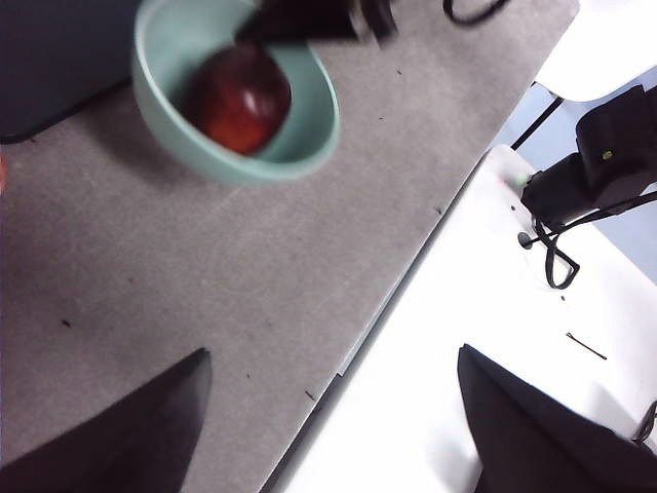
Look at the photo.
Calculate the gripper-frame translation, excluding approach, that aligns the gripper with the bowl at 308,154. A rough figure will do.
=> left 2 centimeters; up 2 centimeters
How far ahead of the fingertips is the bowl at 308,154, measured along the gripper's pointing direction? A rough figure will do.
=> 20 centimeters
